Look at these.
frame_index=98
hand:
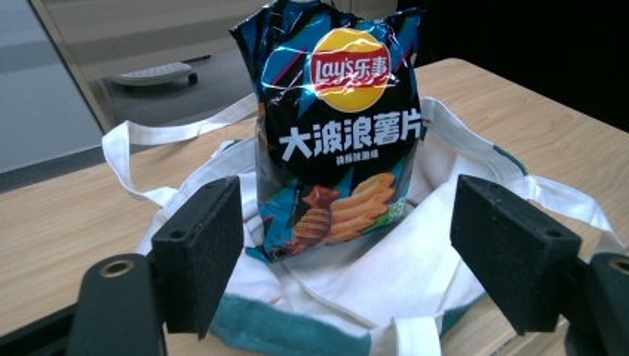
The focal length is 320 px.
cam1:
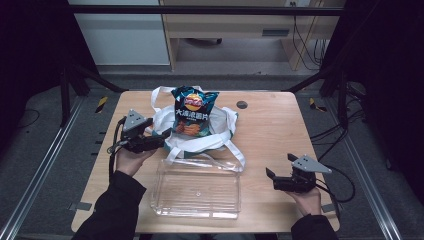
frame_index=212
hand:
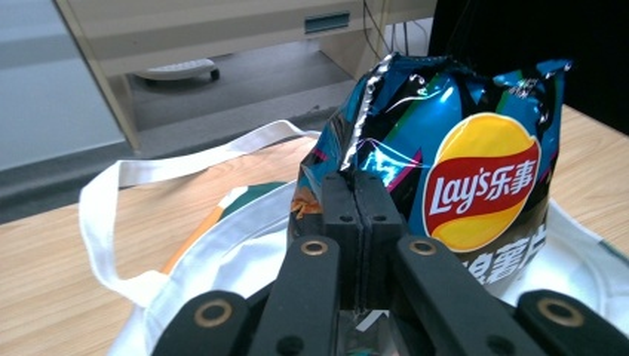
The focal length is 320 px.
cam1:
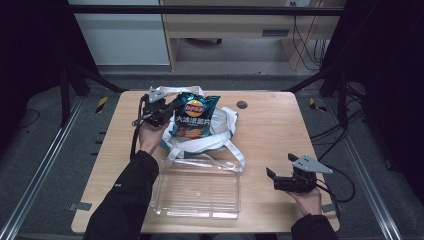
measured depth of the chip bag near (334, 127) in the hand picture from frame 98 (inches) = 8.9
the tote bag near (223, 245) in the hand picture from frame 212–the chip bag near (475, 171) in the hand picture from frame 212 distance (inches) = 7.2
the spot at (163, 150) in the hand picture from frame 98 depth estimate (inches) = 16.9
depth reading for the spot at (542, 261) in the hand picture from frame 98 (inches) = 2.6
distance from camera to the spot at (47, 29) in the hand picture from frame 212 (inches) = 38.0
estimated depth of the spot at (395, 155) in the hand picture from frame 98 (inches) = 9.8
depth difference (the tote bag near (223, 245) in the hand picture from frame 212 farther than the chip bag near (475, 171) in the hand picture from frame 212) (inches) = 4.2
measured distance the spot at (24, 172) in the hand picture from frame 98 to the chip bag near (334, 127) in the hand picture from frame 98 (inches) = 60.3
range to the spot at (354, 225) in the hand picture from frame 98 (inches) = 10.4
